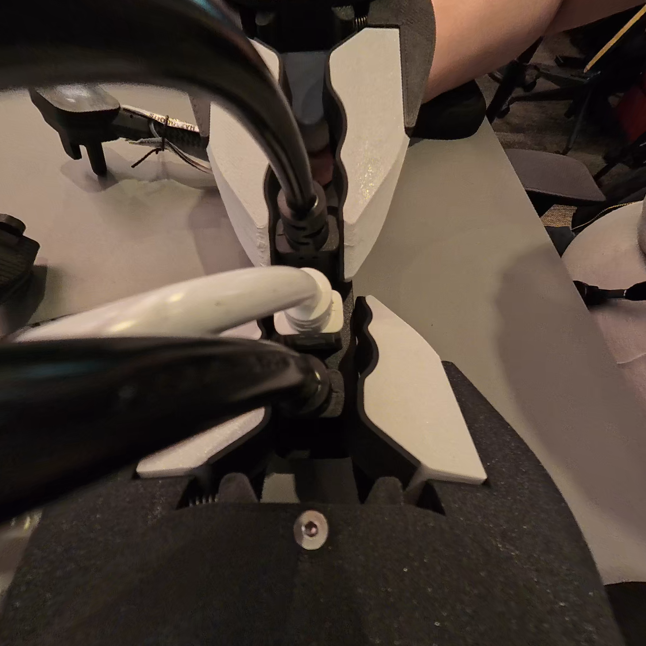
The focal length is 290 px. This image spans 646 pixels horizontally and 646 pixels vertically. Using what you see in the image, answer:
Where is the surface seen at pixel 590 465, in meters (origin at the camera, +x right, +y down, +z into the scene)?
(0.148, 0.079, 0.169)

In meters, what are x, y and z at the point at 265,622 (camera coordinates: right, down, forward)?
(-0.008, 0.041, 0.040)

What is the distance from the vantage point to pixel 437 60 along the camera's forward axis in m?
0.23

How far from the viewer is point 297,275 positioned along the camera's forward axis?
66 mm

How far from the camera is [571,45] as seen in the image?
1993 mm

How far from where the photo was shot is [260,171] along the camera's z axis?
0.10m

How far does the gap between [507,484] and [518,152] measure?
0.57m

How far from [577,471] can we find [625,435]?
0.147ft

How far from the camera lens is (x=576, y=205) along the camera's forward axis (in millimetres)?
466

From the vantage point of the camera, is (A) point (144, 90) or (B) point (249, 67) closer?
(B) point (249, 67)

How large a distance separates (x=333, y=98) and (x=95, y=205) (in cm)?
16.0

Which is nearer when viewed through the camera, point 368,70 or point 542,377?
point 368,70

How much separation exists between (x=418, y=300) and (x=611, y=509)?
14.9cm

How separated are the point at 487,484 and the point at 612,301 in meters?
0.34

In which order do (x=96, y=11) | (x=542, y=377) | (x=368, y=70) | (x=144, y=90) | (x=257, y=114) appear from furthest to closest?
1. (x=144, y=90)
2. (x=542, y=377)
3. (x=368, y=70)
4. (x=257, y=114)
5. (x=96, y=11)

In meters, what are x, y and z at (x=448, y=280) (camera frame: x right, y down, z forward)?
(0.085, -0.029, 0.204)

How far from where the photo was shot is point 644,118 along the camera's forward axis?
4.795 ft

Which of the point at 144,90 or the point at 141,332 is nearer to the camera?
the point at 141,332

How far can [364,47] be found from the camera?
0.11 m

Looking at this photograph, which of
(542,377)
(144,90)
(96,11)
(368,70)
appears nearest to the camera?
(96,11)

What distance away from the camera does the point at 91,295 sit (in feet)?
0.51

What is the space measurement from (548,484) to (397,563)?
1.50 inches

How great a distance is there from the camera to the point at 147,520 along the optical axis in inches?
2.06
